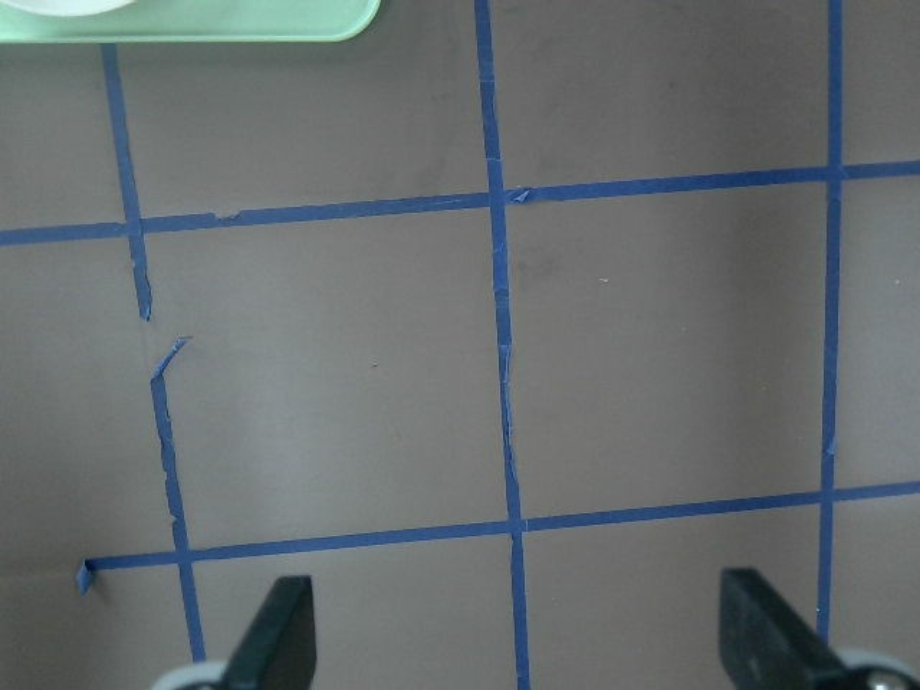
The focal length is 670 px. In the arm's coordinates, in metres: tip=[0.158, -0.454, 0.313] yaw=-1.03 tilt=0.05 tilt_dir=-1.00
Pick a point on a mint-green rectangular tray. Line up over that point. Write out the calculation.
Mint-green rectangular tray: pixel (148, 20)
Where the gripper would land: (460, 383)
Gap right in the picture ~ -0.192 m
Gap up in the picture ~ 0.241 m
Picture right, in the arm's axes = (cos(yaw), sin(yaw)) = (cos(-1.03), sin(-1.03)) = (0.515, -0.857)
Picture up, in the arm's axes = (-sin(yaw), cos(yaw)) = (0.857, 0.515)
Move = gap right * picture right + gap up * picture up = -0.192 * (0.515, -0.857) + 0.241 * (0.857, 0.515) = (0.108, 0.289) m
Target = tip + move = (0.158, -0.454) + (0.108, 0.289) = (0.266, -0.165) m
Length of the move = sqrt(0.108**2 + 0.289**2) = 0.309 m
Lined up before the move (within 0.02 m)? 0.309 >= 0.02, so no
